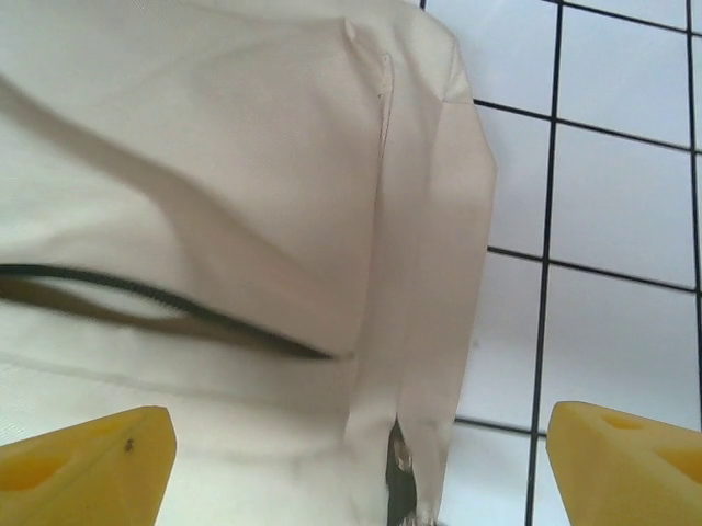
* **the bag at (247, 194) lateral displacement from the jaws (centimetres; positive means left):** +4
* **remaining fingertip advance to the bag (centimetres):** 10
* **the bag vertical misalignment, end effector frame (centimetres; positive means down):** -2
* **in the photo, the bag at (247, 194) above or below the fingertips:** above
